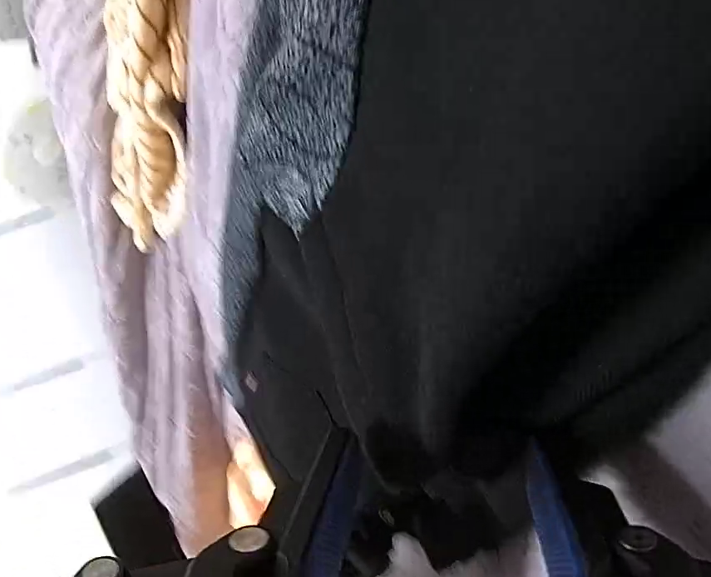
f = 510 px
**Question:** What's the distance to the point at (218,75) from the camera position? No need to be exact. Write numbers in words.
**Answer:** thirty-two centimetres

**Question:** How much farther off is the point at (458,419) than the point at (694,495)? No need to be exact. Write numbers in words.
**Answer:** three centimetres

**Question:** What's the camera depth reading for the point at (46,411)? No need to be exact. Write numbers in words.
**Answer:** one hundred fifty-seven centimetres

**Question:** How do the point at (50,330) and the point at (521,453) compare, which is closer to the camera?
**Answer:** the point at (521,453)

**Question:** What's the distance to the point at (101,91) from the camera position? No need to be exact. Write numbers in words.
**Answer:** seventy-one centimetres

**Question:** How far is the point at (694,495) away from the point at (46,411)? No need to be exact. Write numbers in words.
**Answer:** one hundred ninety-five centimetres

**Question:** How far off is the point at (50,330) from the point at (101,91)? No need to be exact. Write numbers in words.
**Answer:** one hundred thirty-three centimetres

